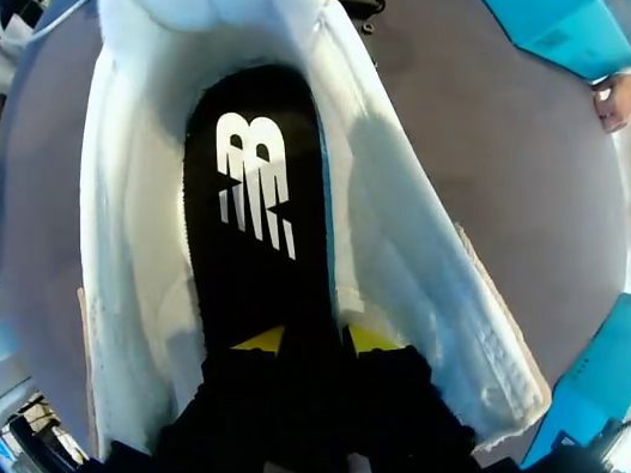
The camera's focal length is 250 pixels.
Where along the depth axis is the point at (x=457, y=213), counting from the camera? Answer: 0.14 m
Where along the depth axis is the point at (x=497, y=101), counting from the camera? Answer: 0.14 m
Where along the depth axis is the point at (x=532, y=195), counting from the camera? Answer: 0.15 m
Where along the depth axis is the point at (x=481, y=187), counting from the camera? Answer: 0.14 m
Where along the depth axis is the point at (x=449, y=156), counting from the camera? Answer: 0.14 m
Where along the depth axis is the point at (x=457, y=92), counting from the camera? Answer: 0.14 m
If you measured straight from the point at (x=481, y=187) to the point at (x=457, y=92) with a ruler, what would you get? Answer: 0.07 m
